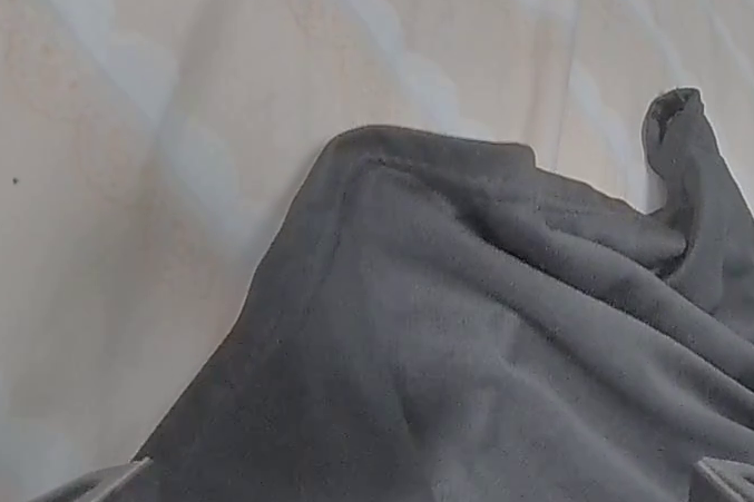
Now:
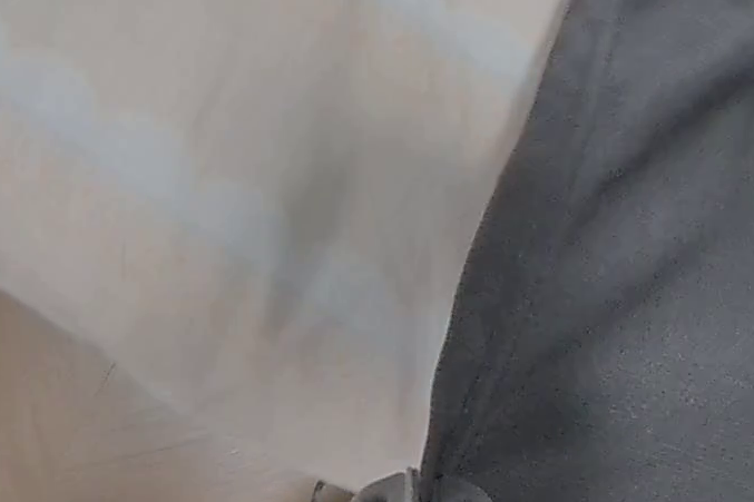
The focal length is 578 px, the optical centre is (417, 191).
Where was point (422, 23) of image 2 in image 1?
out of view
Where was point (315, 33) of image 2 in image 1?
out of view
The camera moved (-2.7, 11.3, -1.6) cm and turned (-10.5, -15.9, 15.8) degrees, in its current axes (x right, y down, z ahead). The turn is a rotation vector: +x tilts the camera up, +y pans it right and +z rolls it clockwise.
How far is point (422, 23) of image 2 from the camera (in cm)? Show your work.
Match in image 1: out of view, so can't triangulate
Depth by eye ~ 15.1 cm
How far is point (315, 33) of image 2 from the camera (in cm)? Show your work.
Match in image 1: out of view, so can't triangulate
Depth by eye ~ 14.2 cm
